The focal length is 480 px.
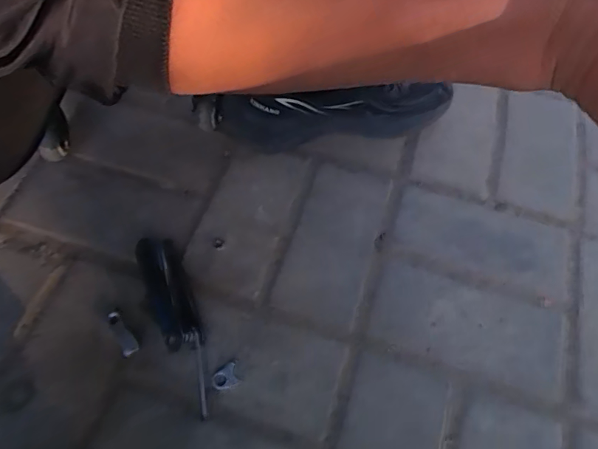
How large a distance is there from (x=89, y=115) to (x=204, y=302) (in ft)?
0.885

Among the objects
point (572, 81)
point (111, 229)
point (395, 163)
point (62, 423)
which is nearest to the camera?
point (572, 81)

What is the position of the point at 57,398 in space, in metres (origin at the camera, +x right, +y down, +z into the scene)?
(-0.212, 0.153, 0.418)

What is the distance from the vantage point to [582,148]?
1.869ft

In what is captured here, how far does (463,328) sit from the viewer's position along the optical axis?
0.460 m

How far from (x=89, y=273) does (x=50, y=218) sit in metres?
0.079

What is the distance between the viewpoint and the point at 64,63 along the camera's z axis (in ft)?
0.697

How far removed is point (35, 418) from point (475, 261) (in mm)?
438

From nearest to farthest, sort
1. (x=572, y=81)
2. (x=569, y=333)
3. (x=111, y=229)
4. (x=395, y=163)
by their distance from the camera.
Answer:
(x=572, y=81), (x=569, y=333), (x=111, y=229), (x=395, y=163)

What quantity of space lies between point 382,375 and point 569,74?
1.036ft

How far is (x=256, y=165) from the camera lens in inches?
21.41

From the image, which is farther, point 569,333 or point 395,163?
point 395,163

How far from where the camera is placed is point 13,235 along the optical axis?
1.591 feet

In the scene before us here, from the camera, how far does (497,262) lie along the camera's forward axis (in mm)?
496

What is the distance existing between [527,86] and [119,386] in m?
0.394

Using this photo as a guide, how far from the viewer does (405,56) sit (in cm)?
20.4

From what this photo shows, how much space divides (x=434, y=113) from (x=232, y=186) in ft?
0.837

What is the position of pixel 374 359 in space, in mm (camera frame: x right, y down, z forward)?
(70, 125, 441)

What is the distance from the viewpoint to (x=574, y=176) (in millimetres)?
558

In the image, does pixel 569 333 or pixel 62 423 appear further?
pixel 569 333

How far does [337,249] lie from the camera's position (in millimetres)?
502

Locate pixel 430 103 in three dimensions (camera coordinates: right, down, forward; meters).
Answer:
(0.156, -0.143, 0.562)

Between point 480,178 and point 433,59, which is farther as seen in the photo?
point 480,178
